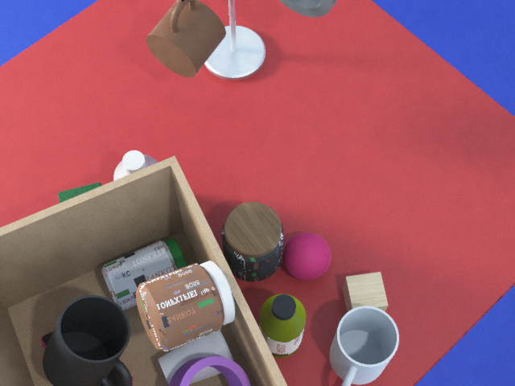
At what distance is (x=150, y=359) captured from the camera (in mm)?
1080

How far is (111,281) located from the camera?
3.462 ft

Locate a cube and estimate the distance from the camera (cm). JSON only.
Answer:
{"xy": [364, 291], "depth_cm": 107.4}

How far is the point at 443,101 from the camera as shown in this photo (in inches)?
49.79

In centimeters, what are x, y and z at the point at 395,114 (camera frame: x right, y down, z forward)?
(22.5, -12.8, 125.4)

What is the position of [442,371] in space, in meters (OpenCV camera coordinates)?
(0.440, 0.424, 1.829)

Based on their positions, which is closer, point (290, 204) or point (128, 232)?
point (128, 232)

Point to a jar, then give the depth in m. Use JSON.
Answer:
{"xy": [185, 305], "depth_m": 0.870}

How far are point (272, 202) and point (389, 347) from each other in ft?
0.96

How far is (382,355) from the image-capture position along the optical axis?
108.2cm

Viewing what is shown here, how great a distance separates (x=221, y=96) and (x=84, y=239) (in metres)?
0.37

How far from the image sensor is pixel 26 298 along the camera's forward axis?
3.657 feet

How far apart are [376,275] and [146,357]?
0.34m

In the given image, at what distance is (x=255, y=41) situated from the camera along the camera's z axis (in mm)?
1298

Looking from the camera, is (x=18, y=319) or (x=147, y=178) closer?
(x=147, y=178)

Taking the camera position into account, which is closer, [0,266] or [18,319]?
[0,266]

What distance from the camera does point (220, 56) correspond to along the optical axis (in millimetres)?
1284

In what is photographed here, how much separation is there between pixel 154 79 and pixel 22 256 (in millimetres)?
416

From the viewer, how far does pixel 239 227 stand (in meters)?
1.05
